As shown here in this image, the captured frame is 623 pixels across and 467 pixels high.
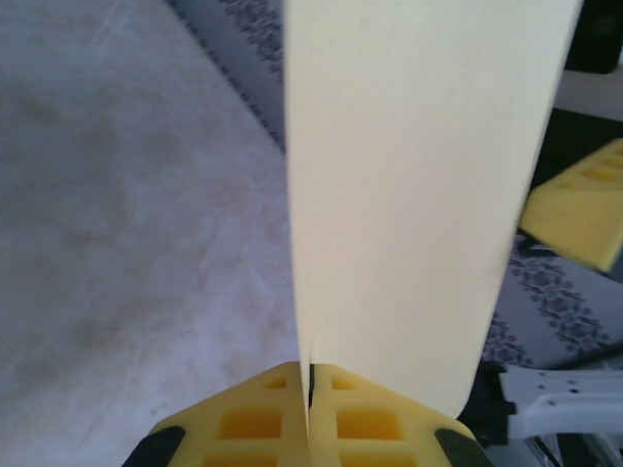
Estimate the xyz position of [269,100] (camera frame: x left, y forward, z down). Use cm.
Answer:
(7.6, 72.8, -24.0)

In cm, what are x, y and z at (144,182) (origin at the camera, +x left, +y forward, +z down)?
(17.2, 41.2, -5.3)

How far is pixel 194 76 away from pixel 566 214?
0.56 m

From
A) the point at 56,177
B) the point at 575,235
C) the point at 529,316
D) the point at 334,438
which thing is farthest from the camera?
the point at 529,316

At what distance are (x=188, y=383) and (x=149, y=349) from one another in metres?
0.04

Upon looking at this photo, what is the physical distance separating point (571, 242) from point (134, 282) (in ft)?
1.05

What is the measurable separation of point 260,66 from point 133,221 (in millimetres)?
443

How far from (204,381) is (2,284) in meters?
0.17

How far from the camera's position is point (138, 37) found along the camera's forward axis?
530mm

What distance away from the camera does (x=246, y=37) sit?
0.70 metres

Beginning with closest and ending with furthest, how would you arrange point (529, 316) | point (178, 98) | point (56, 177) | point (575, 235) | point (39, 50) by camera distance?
1. point (575, 235)
2. point (56, 177)
3. point (39, 50)
4. point (178, 98)
5. point (529, 316)

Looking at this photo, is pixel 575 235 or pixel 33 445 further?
pixel 33 445

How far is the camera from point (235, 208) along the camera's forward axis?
50.1 cm

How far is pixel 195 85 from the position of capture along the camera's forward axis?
576 millimetres

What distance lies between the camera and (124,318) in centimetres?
32.3

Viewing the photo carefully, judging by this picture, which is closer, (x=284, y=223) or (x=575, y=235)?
(x=575, y=235)

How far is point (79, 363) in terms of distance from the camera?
11.06 inches

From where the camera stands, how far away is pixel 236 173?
0.54 m

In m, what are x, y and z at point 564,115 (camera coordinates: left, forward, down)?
(-0.126, 0.201, -0.059)

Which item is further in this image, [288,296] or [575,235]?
[288,296]

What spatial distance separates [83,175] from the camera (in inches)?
14.21

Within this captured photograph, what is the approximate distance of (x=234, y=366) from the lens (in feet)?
1.25

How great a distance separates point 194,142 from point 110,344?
0.936ft
